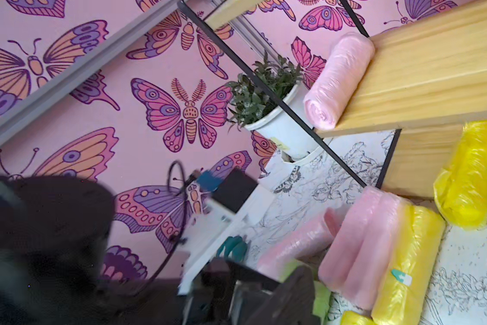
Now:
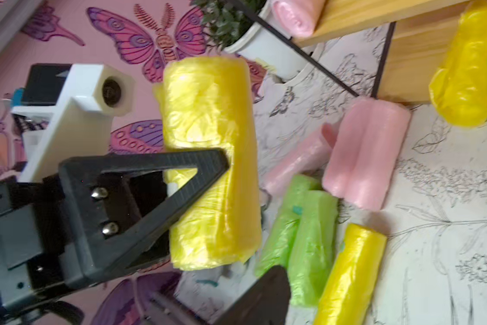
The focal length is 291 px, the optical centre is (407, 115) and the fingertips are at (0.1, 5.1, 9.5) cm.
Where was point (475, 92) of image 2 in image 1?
[476, 196]
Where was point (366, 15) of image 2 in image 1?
[384, 119]
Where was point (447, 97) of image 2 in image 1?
[450, 197]
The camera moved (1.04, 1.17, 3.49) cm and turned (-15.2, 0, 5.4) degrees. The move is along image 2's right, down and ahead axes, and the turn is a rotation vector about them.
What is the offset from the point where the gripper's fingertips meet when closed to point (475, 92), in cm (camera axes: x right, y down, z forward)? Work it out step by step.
Same point in image 1: (476, 196)
Lens distortion: small, but non-square pixels can throw off triangulation
Depth ≈ 32.5 cm
Right of the camera = (x - centre x) · depth / focal length = (475 - 407) · 32.5 / 291 = 7.6 cm
Down from the camera = (y - centre y) · depth / focal length = (92 - 115) · 32.5 / 291 = -2.6 cm
Offset = (right, down, depth) - fingertips = (7.6, -2.6, 32.5) - (0.1, 5.1, 9.5) = (7.5, -7.7, 23.0) cm
Would closing now pinch that exact spot? no
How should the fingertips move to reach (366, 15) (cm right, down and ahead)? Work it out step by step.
Same point in image 1: (384, 119)
Lens distortion: small, but non-square pixels can throw off triangulation
Depth ≈ 28.9 cm
Right of the camera ≈ -4.0 cm
Down from the camera ≈ -9.3 cm
Offset = (right, down, depth) - fingertips = (-4.0, -9.3, 28.9) - (0.1, 5.1, 9.5) = (-4.1, -14.4, 19.4) cm
Would closing now pinch that exact spot? no
